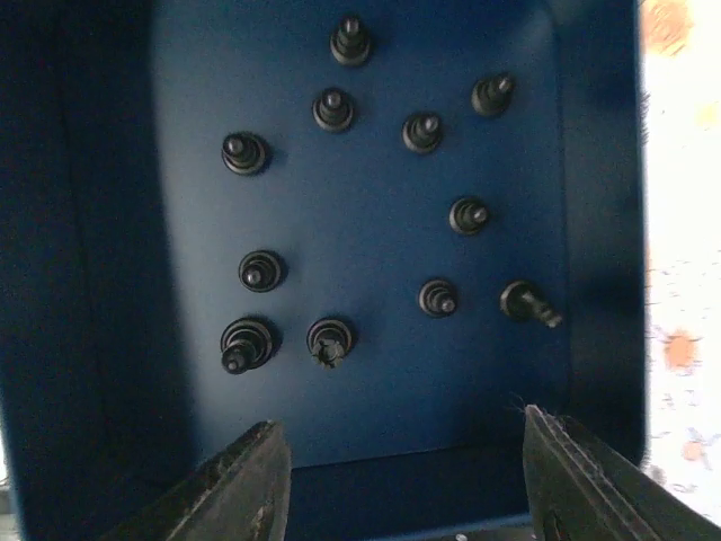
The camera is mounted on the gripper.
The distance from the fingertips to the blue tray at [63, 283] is 13.5 cm.
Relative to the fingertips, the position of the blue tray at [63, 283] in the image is higher.
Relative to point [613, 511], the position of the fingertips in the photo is higher.
